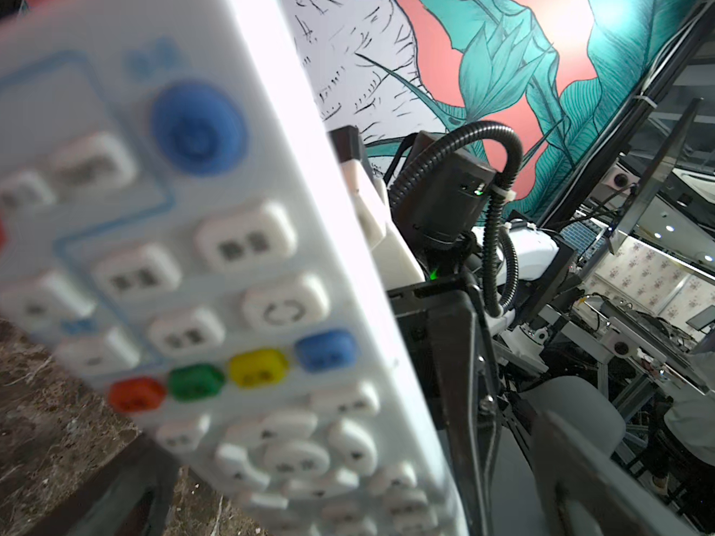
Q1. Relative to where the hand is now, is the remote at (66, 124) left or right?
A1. Left

